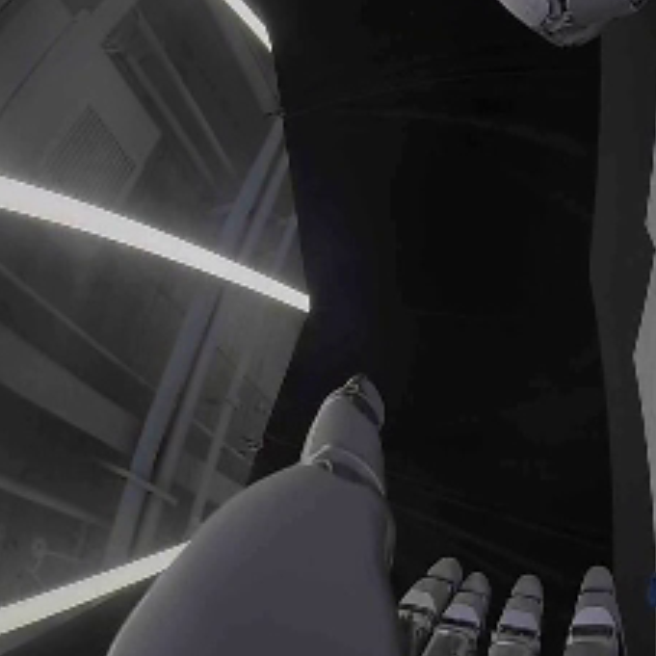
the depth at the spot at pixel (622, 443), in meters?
roughly 0.313 m
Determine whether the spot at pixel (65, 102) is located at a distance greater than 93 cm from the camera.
yes
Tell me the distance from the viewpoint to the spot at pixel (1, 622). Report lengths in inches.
roughly 37.7 in
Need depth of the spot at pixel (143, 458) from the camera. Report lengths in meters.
roughly 2.025 m
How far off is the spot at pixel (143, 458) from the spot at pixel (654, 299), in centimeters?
roughly 228.9 cm
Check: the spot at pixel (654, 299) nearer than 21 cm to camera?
no
